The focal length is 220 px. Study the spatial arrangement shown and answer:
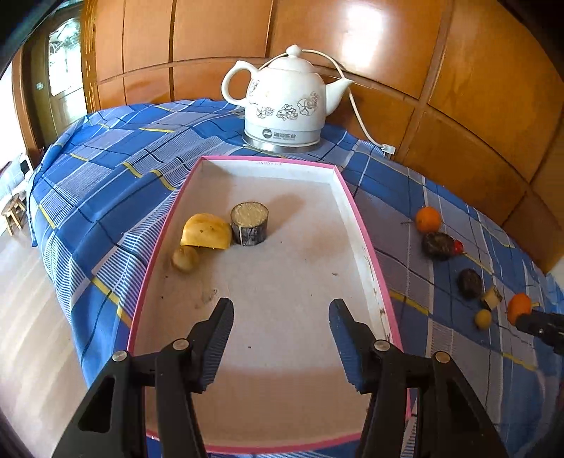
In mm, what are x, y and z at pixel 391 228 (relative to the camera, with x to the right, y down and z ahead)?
(147, -23, 258)

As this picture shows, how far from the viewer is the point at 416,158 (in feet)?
1.35

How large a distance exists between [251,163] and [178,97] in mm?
596

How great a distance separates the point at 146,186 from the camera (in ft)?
0.76

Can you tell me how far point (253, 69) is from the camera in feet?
0.92

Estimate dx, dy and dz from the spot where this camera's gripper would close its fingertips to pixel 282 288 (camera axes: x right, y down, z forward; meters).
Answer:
(0.002, 0.001, 0.049)

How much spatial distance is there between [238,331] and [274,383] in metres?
0.05

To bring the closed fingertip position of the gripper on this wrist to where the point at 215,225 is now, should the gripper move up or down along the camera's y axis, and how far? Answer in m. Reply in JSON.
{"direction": "up", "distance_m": 0.053}

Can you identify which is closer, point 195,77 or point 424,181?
point 424,181

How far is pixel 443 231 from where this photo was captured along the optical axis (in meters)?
0.28

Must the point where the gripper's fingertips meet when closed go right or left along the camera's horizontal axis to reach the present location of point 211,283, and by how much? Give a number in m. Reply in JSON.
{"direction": "left", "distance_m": 0.057}

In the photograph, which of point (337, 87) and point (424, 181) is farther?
point (424, 181)

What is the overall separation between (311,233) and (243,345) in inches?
5.16

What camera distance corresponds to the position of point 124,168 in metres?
0.26

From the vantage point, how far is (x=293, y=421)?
0.11 meters

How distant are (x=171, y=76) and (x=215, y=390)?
85.1 cm

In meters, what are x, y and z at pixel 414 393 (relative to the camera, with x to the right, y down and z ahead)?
(0.114, 0.126, 0.126)

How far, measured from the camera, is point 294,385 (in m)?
0.13

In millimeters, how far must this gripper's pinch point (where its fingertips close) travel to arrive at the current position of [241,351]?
50

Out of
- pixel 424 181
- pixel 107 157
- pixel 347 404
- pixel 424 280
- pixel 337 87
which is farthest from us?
pixel 424 181

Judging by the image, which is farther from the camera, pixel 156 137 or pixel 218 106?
pixel 218 106

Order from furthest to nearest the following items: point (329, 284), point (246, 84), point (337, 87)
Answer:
1. point (246, 84)
2. point (337, 87)
3. point (329, 284)

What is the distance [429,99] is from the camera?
30.2cm

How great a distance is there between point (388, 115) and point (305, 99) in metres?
0.24

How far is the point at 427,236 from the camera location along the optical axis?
0.24 m

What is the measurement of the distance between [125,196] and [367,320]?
0.29 metres

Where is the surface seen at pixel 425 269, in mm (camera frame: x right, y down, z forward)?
(180, 29, 224)
